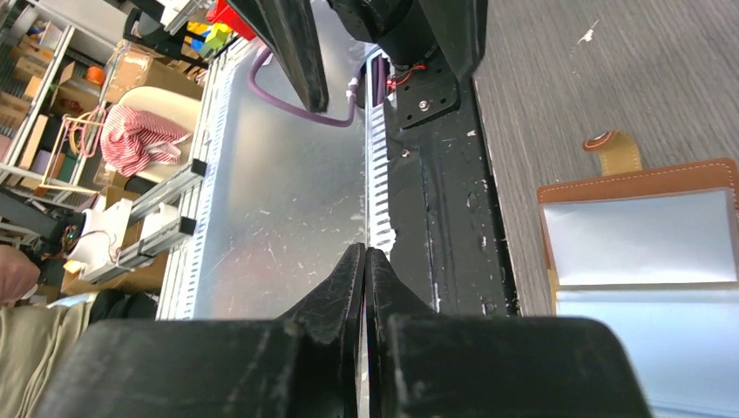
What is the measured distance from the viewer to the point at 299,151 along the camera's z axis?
1.699ft

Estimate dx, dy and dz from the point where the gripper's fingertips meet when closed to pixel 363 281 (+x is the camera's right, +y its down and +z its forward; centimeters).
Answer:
(0.1, 0.3, -4.7)

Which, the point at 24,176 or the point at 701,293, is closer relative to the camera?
the point at 701,293

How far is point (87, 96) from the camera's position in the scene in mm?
3369

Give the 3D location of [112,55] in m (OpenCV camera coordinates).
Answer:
(-2.438, -1.461, 3.510)

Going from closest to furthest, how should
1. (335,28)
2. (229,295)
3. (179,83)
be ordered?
1. (229,295)
2. (335,28)
3. (179,83)

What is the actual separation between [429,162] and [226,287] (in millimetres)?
339

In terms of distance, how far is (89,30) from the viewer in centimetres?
343.9

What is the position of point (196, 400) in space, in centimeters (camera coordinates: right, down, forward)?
(-1.4, 1.5, 2.9)

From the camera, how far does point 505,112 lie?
1.105 ft

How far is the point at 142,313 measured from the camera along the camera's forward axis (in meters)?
0.919

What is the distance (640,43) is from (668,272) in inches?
6.91

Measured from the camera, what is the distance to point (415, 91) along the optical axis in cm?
40.4

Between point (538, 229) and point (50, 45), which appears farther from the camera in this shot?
point (50, 45)

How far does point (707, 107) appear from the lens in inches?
9.52

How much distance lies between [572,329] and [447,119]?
35.9cm

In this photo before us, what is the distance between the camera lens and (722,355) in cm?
19.5

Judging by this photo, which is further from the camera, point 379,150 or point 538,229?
point 379,150

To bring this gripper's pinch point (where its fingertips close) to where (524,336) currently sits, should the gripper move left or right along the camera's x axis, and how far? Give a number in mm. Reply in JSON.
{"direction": "right", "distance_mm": 16}

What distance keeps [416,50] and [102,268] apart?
2.434 ft

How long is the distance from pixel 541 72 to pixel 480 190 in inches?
4.56

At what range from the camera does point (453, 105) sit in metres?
0.366

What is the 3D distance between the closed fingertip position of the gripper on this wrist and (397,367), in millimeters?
118

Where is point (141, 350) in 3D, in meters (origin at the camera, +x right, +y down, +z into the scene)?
(-0.019, 0.012, 0.032)

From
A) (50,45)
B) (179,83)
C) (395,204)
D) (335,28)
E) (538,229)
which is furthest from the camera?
(50,45)

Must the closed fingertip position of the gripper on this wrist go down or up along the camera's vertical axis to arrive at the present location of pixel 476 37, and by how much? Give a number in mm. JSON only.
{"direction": "up", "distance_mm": 73}

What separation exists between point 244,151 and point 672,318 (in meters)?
0.581
